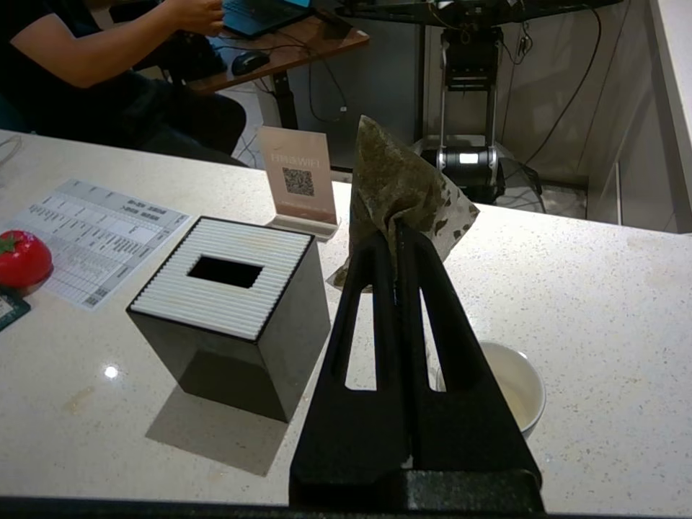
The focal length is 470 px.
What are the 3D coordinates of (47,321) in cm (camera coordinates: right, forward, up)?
(-39.8, 62.2, -8.2)

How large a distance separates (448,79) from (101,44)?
87.1 cm

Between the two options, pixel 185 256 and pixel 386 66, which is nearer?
pixel 185 256

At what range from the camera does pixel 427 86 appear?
163.5 cm

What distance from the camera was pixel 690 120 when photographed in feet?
2.54

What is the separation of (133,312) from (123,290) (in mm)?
259

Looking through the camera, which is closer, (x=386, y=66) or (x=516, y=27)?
(x=516, y=27)

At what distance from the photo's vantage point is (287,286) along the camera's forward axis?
0.42 meters

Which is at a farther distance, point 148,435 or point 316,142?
point 316,142

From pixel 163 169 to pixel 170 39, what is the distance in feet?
1.43

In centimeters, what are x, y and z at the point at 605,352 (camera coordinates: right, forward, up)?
(28.7, 50.3, -10.3)

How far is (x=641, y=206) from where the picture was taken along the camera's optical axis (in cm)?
101.6

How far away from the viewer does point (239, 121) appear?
1.46m

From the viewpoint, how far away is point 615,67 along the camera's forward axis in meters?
1.40

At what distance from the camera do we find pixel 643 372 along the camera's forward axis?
1.581 ft

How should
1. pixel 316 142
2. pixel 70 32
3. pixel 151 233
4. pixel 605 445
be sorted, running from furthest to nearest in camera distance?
1. pixel 70 32
2. pixel 151 233
3. pixel 316 142
4. pixel 605 445

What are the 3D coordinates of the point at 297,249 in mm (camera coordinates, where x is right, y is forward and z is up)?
(-47, 449, 10)

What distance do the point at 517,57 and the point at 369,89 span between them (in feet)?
1.71

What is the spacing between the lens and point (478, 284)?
0.59 m

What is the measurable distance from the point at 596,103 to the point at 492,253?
3.931 ft

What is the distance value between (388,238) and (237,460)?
1.402 ft

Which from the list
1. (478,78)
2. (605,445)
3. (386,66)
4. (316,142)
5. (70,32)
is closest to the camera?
(605,445)

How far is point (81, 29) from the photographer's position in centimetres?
108.9
